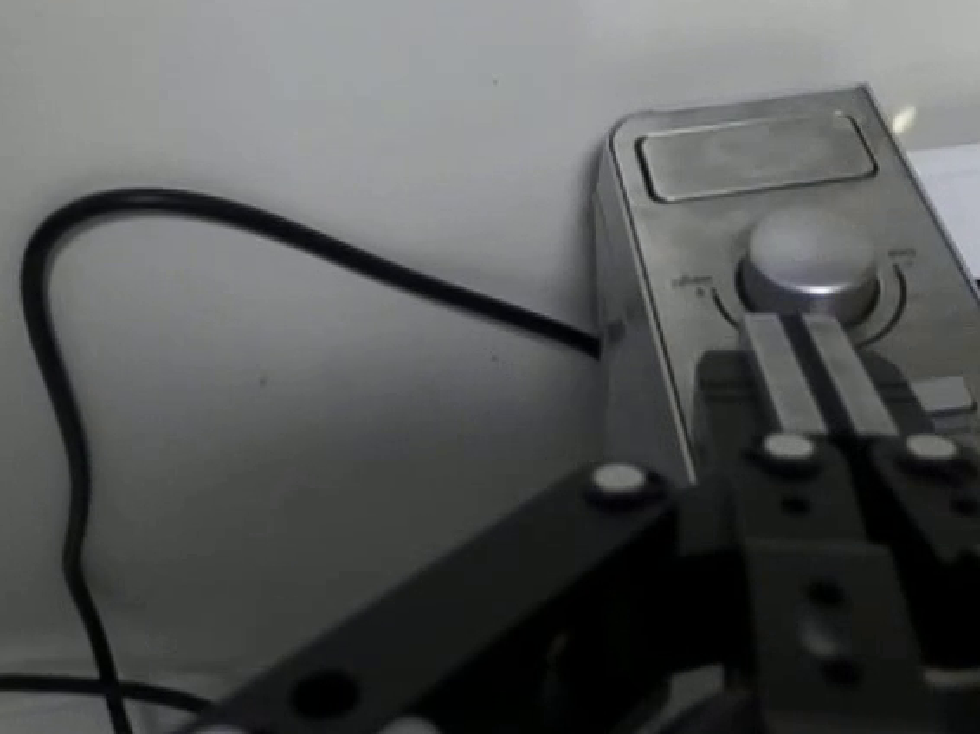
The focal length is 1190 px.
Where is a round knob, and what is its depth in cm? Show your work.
Position in the image: (812, 260)
Opposite edges: (743, 256), (877, 272)
Span in the image = √((877 − 743)² + (272 − 256)²) = 135 px
Real span ≈ 3.0 cm
Distance = focal length × real span ÷ span in the image = 1190 × 3.0 ÷ 135 = 26.4 cm
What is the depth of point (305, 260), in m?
0.373
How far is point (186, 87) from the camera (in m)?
0.323
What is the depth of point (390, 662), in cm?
9.5
